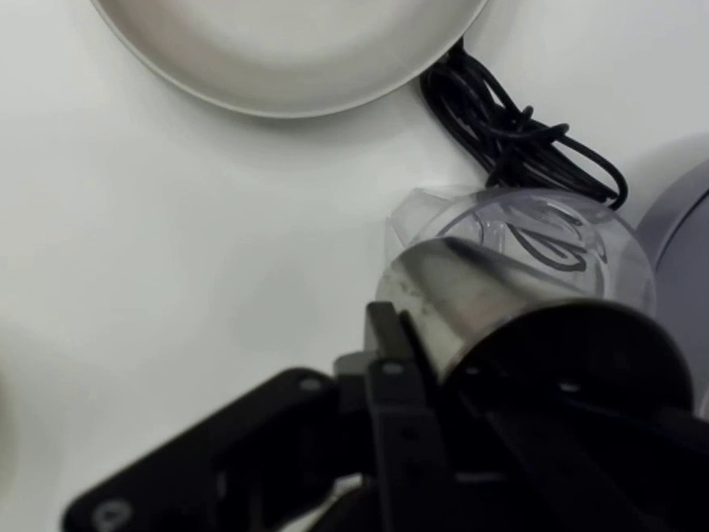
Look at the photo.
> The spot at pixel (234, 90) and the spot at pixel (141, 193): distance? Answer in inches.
3.5 in.
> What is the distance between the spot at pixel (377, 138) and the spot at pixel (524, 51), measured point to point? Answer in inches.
3.6 in.
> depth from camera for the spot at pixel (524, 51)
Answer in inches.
13.4 in.
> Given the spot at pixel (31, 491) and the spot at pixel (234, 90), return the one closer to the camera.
The spot at pixel (234, 90).
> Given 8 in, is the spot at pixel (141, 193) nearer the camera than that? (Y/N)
N.
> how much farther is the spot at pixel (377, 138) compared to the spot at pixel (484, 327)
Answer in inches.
8.6 in.
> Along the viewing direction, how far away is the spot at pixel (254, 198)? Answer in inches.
13.8 in.
